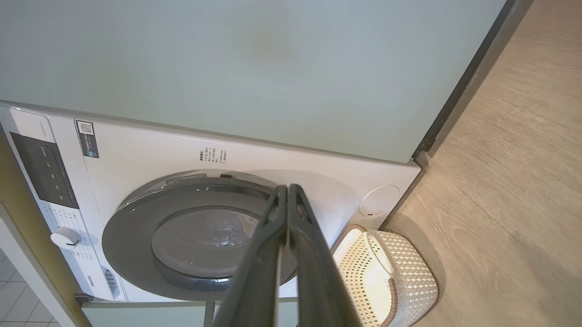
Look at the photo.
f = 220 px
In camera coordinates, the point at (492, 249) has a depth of 38.0 centimetres.
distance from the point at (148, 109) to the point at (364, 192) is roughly 46.3 centimetres
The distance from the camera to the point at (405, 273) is 44.0 centimetres.
